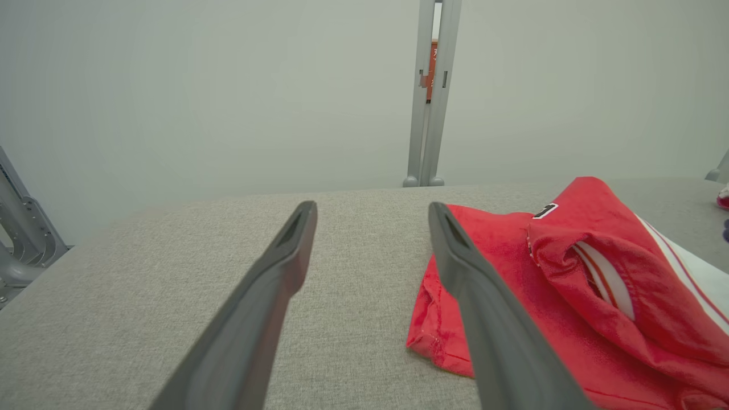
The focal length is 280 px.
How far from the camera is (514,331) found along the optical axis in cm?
6.2

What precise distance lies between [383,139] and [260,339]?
25.53 inches

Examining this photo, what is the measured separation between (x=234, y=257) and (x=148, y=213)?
19.6 centimetres

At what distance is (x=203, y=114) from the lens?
2.016 feet

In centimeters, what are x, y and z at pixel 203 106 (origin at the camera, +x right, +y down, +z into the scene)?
(-36.0, -19.9, 60.6)

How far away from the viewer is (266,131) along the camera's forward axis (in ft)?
2.12

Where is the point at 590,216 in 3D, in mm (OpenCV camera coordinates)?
(203, 19, 243)

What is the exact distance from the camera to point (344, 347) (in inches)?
7.80

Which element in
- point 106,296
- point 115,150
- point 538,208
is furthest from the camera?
point 115,150

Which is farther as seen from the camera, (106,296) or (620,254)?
(106,296)

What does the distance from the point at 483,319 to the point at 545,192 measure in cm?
41.5

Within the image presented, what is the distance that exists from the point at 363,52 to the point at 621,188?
1.729ft

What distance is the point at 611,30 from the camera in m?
0.59

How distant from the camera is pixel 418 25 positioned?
0.57 meters

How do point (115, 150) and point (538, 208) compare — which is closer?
point (538, 208)

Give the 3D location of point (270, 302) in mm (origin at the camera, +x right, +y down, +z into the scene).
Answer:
(-23, 26, 67)

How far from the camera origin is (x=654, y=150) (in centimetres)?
74.9

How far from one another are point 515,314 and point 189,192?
80.6 centimetres

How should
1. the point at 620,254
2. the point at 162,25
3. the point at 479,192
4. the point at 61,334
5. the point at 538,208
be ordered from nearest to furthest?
the point at 620,254, the point at 61,334, the point at 538,208, the point at 479,192, the point at 162,25

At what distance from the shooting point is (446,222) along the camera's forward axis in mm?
97

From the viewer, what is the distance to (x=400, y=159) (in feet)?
2.34

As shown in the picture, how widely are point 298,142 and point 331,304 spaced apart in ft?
1.66

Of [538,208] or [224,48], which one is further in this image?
[224,48]
